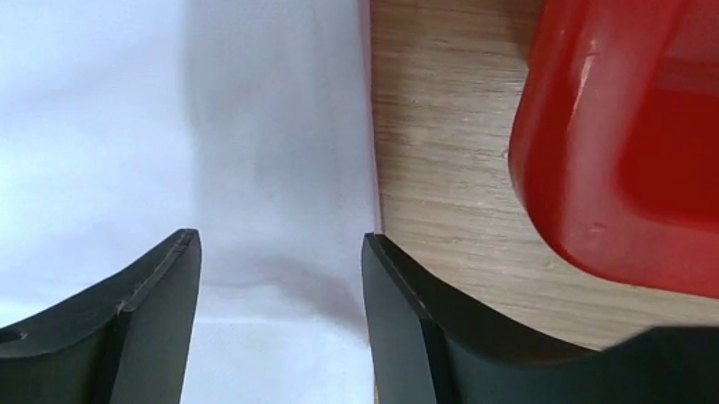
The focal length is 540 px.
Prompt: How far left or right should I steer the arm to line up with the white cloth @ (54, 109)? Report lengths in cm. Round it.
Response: left: 7 cm

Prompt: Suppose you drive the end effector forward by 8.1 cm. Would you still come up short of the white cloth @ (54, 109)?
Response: no

